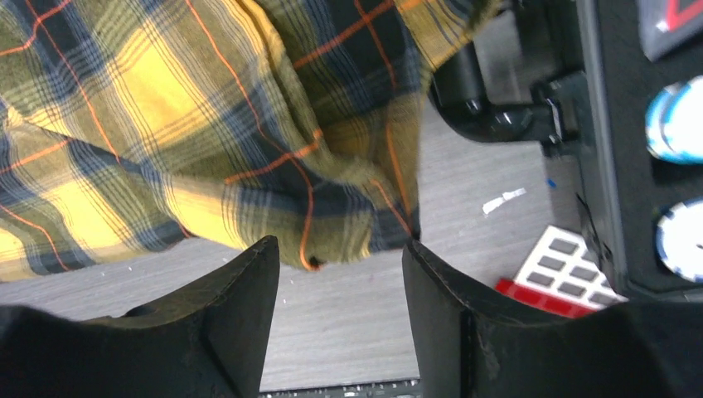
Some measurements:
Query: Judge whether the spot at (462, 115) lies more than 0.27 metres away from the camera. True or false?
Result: False
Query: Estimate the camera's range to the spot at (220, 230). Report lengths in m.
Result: 0.201 metres
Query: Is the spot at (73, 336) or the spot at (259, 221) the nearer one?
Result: The spot at (73, 336)
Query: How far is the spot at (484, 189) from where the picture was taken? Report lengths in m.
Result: 0.221 metres
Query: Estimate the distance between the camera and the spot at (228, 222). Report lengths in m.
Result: 0.193 metres
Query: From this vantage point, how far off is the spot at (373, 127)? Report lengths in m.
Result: 0.172 metres
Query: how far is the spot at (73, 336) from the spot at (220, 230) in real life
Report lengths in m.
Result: 0.164 metres
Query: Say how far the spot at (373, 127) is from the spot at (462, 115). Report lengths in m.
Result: 0.047 metres
